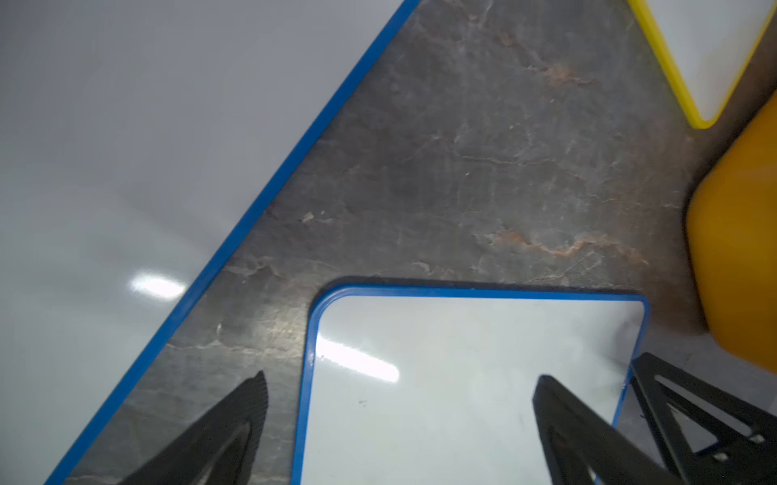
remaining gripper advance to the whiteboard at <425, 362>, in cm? 6.0 cm.
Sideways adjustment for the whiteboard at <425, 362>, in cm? 2.1 cm to the right to line up with the whiteboard at <425, 362>.
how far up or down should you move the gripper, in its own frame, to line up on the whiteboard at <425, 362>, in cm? In the gripper frame, the vertical correction needed to align with the whiteboard at <425, 362> is 5.7 cm down.
